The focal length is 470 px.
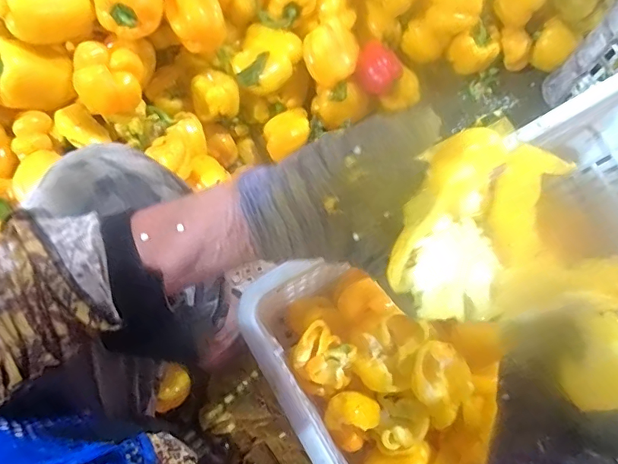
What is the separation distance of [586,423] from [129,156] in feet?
1.08

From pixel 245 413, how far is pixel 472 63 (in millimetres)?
657

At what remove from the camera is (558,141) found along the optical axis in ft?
2.13

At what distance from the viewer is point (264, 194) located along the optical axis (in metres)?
0.28

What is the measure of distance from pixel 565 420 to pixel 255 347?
11.23 inches

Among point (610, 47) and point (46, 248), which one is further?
point (610, 47)

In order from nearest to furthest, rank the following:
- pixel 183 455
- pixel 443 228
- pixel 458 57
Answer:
pixel 443 228 → pixel 183 455 → pixel 458 57

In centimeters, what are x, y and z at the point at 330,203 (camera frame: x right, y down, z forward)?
(1.2, -1.5, 26.8)

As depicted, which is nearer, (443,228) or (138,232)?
(443,228)

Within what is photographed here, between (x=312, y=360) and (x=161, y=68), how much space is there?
49.3 centimetres

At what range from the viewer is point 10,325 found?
0.896 ft

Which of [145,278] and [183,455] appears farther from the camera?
[183,455]

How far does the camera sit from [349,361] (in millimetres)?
542

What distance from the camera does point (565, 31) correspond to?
779 mm

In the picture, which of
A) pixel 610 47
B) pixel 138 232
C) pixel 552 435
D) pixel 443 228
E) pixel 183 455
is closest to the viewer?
pixel 552 435

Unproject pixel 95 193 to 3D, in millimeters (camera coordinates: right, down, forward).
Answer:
(-144, -24, 326)

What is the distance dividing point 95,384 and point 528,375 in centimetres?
33.4

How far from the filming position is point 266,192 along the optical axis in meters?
0.27

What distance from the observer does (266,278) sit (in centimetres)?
44.4

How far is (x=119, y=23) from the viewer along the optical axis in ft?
2.07

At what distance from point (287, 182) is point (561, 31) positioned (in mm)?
718

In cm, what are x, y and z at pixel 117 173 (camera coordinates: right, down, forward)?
(-13.3, -3.9, 33.6)

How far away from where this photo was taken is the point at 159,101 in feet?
2.39
